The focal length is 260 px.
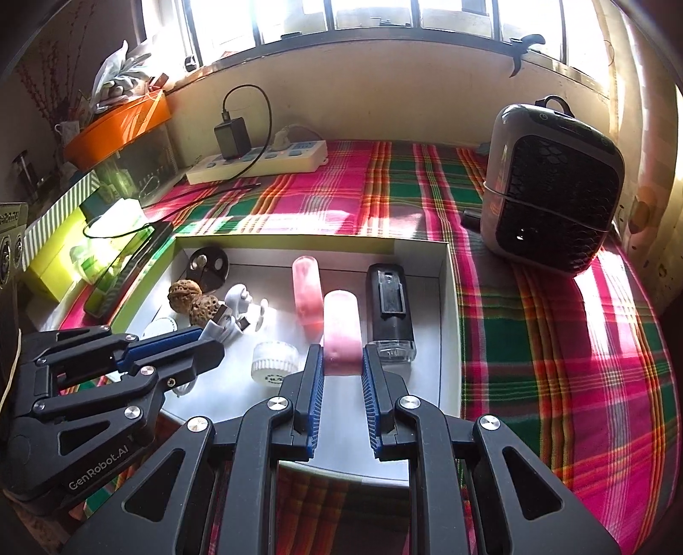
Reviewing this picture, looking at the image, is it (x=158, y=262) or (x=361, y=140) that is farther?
(x=361, y=140)

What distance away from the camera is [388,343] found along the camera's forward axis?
13.9cm

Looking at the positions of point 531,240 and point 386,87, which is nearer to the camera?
point 531,240

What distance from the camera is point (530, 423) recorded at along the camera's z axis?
0.363 feet

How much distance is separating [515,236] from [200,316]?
0.239 m

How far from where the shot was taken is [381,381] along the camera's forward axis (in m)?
0.091

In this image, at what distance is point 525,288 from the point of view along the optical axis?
0.175 m

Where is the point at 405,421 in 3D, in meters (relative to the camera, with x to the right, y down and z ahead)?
(0.021, 0.042, 0.073)

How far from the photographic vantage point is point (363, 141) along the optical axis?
41.8 cm

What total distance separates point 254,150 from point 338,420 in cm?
43.0

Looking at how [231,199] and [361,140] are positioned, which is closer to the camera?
[231,199]

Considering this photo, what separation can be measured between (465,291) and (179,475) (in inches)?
7.83

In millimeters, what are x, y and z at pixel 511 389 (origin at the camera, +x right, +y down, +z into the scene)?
(106, 64, 128)

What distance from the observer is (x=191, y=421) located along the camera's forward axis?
65 millimetres

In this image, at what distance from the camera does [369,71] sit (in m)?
0.324

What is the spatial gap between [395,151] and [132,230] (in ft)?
1.378

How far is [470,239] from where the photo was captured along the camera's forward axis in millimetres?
218
